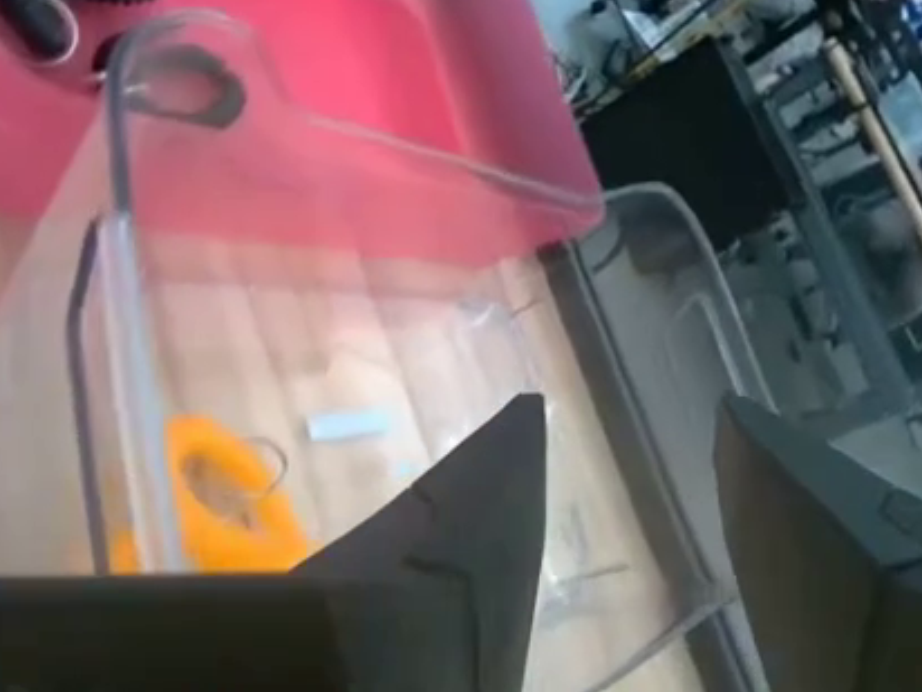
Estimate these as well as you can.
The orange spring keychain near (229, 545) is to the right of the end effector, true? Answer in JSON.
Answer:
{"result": false}
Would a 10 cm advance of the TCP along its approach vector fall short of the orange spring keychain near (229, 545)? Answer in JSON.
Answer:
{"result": false}
